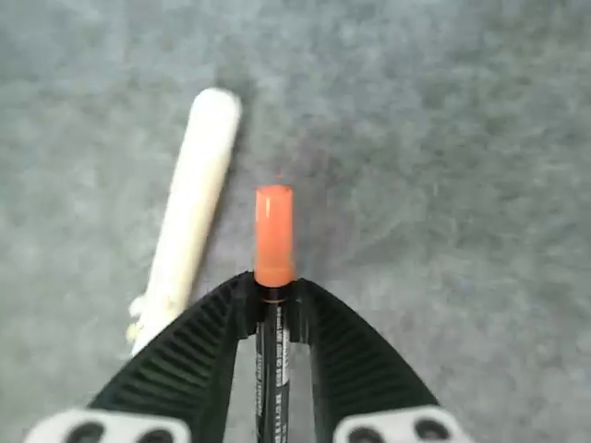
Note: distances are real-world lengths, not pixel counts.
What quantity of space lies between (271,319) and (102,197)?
0.063m

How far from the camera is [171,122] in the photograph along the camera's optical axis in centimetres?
11.8

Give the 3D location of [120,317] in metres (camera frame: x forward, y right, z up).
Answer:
(0.149, -0.065, -0.034)

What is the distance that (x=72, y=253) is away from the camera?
13.6 centimetres

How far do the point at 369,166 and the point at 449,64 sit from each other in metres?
0.034

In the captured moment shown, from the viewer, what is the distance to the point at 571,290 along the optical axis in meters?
0.142

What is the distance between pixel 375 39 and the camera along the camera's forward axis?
109 millimetres

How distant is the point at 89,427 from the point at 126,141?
0.254 feet

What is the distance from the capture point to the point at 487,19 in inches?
4.20

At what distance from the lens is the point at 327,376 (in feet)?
0.299

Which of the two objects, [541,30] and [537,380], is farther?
[537,380]

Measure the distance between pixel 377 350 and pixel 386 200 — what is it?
0.158 ft

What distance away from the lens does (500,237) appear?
13.4 cm

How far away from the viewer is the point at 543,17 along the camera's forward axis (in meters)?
0.106

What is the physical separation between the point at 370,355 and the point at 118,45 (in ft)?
0.334

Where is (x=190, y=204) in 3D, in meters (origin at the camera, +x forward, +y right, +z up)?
(0.125, -0.034, 0.005)

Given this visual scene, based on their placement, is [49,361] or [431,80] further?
[49,361]

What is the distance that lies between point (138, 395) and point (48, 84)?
8.6cm

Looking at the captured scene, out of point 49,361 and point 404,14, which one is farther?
point 49,361

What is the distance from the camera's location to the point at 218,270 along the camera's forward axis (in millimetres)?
141

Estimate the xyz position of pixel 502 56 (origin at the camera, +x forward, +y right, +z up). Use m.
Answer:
(0.111, 0.053, 0.044)
